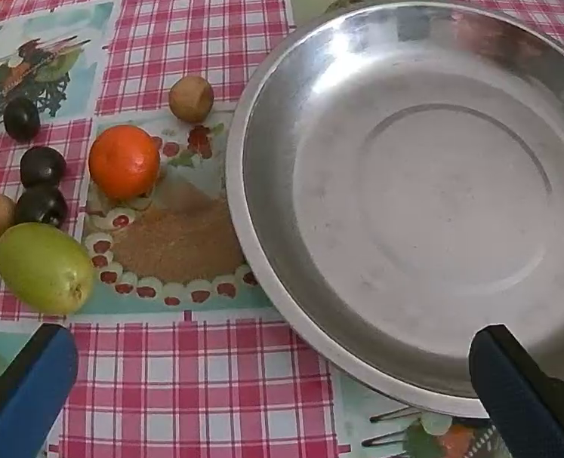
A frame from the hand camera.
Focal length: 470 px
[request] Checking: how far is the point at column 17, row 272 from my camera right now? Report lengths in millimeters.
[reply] 183
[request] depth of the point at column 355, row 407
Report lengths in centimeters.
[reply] 18.7
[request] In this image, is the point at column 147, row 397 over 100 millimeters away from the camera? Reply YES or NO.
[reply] YES
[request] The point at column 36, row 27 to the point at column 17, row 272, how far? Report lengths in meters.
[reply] 0.226
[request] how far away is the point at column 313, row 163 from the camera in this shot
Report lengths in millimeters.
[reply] 238
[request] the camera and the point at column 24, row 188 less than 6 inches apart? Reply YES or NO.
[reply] NO
